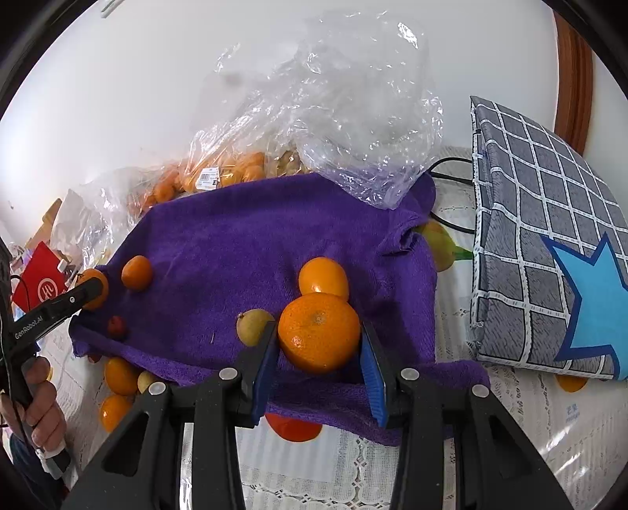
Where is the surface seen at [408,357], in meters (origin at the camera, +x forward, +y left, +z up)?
(0.106, -0.044, -0.044)

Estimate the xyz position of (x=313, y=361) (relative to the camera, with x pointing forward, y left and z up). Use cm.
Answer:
(9.7, 0.2, -4.0)

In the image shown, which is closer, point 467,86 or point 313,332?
point 313,332

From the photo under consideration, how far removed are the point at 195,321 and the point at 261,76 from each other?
13.91 inches

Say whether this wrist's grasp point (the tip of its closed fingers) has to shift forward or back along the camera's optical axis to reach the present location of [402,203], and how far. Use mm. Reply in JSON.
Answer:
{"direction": "forward", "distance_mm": 42}

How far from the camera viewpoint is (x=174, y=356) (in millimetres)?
157

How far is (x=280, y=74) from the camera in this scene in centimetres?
27.0

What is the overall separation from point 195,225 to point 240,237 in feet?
0.274

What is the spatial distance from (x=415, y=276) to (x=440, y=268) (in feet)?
0.189

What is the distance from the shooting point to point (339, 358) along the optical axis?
98 mm

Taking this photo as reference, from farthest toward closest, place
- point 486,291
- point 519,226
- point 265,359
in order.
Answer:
point 519,226, point 486,291, point 265,359

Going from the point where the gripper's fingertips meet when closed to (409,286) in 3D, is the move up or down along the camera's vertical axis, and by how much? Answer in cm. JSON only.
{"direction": "up", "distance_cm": 2.5}

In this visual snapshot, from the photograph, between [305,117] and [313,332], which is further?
[305,117]

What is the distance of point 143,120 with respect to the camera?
33.8cm

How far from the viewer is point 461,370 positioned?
0.089m

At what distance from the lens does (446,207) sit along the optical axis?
0.219 m

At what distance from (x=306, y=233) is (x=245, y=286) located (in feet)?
0.244

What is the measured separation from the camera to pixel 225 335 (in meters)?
0.163

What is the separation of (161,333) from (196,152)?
319mm

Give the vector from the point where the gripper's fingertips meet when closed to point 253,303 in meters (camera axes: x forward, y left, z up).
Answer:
(0.049, 0.051, 0.009)

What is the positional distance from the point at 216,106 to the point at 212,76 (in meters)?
0.062

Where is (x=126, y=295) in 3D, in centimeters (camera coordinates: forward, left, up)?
(21.6, 22.5, -3.3)

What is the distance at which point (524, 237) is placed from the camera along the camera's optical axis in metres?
0.147

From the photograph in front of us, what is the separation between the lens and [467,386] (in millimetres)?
87

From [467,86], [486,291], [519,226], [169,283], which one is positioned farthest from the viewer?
[467,86]

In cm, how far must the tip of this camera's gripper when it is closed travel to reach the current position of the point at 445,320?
8.7

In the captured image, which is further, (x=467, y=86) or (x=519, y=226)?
(x=467, y=86)
